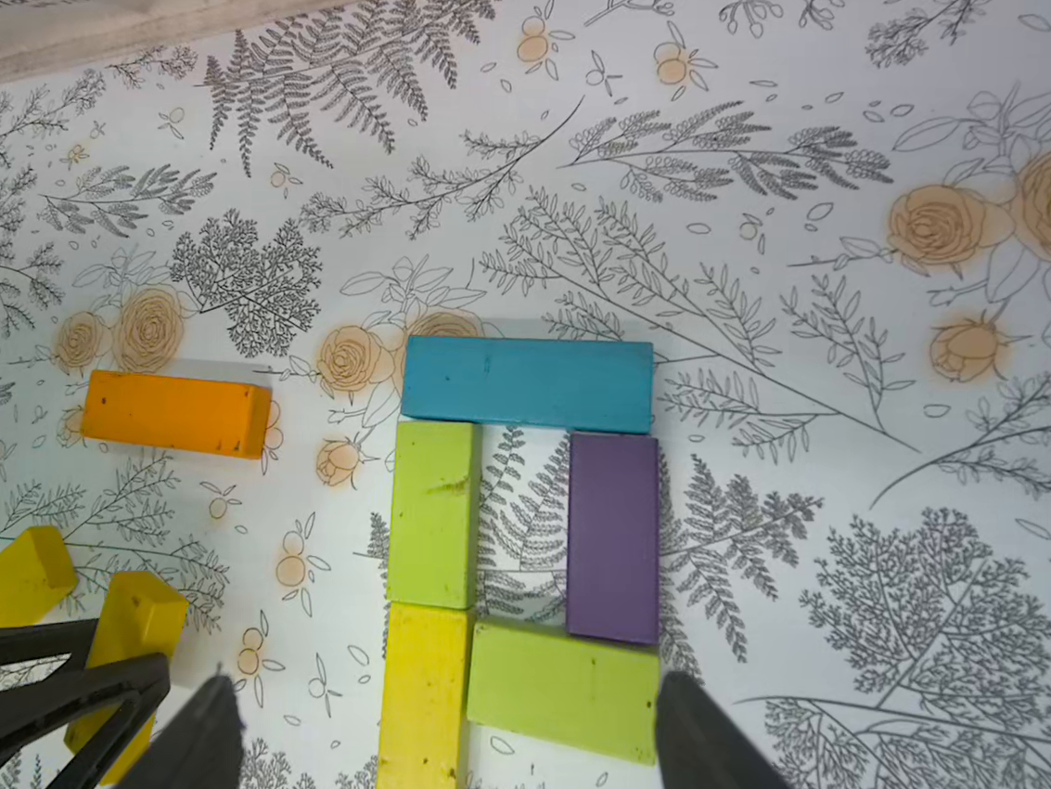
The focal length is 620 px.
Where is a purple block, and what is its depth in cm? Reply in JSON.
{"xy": [612, 489], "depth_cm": 20.6}
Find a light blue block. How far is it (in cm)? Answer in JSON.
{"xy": [570, 384], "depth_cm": 21.7}
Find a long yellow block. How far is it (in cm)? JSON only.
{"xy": [427, 632], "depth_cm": 21.6}
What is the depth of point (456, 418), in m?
0.23
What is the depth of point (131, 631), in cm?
22.1
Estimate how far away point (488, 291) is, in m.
0.25
